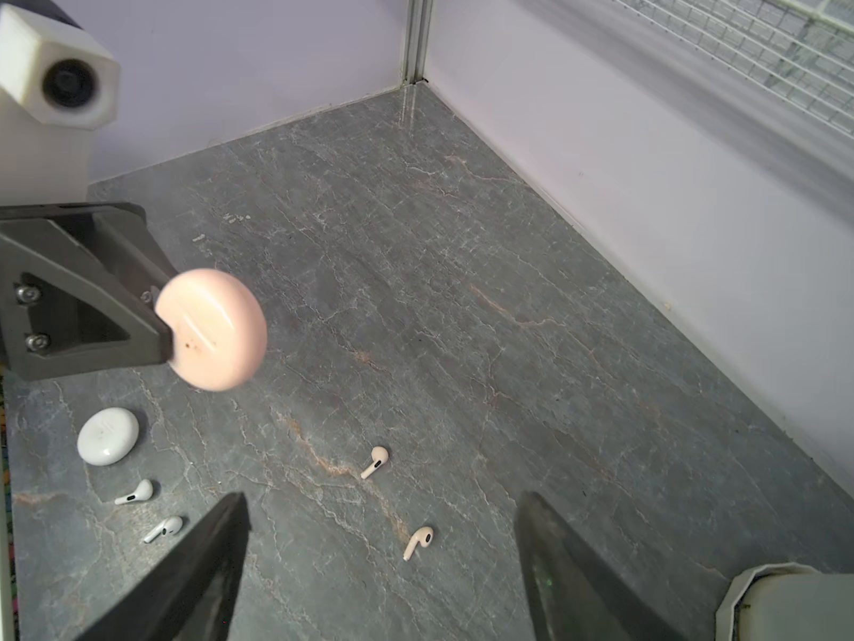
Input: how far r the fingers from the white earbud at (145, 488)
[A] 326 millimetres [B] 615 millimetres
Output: [A] 326 millimetres
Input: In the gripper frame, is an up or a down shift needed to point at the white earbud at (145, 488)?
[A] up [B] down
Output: [B] down
